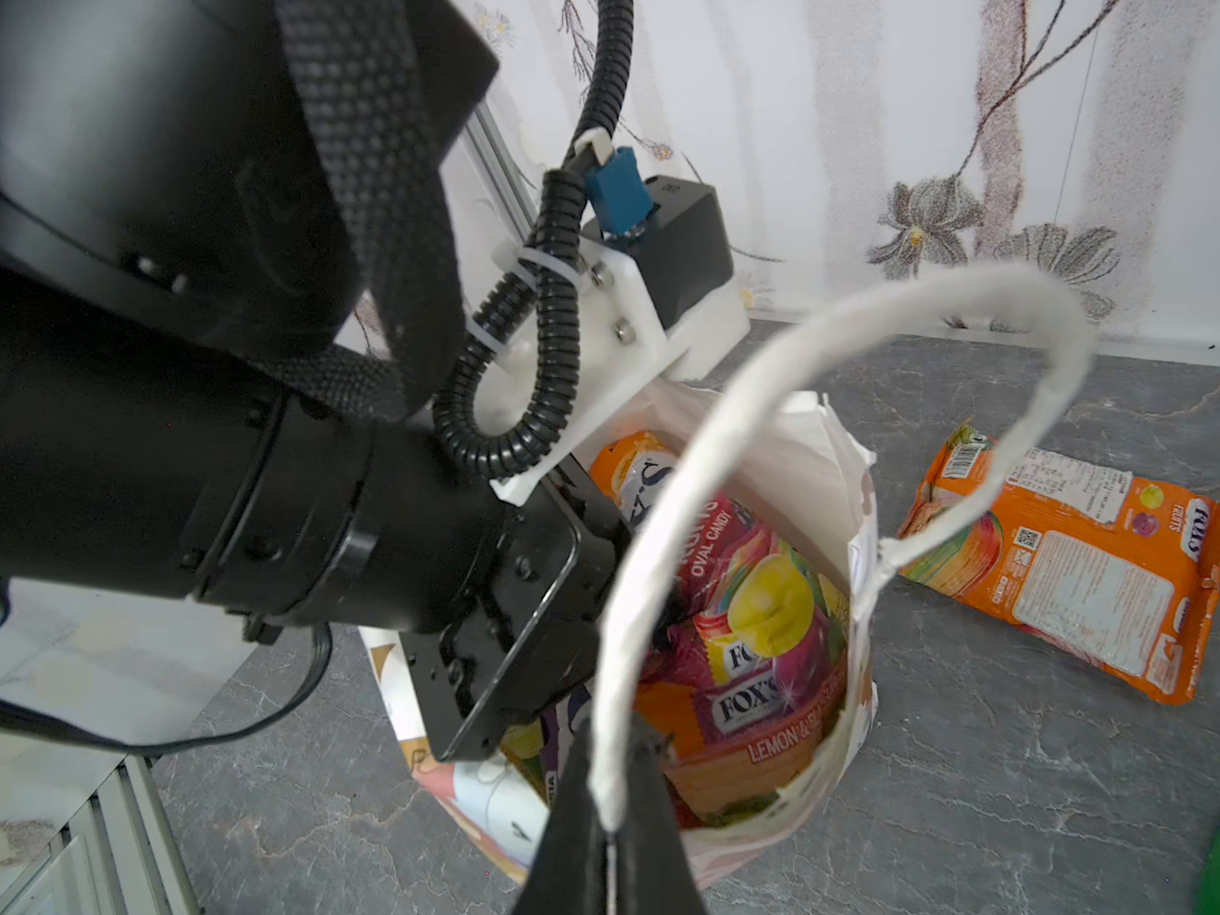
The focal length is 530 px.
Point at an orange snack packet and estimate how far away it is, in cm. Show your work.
Position in the image: (1094, 554)
Opposite edges: (1046, 639), (1090, 464)
Span in the image = √((1090 − 1046)² + (639 − 464)²) = 180 px
Actual span ≈ 11.7 cm
Depth = focal length × actual span ÷ span in the image = 530 × 11.7 ÷ 180 = 34.5 cm
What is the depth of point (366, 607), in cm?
12.6
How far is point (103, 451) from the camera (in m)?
0.088
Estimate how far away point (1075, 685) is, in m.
0.304
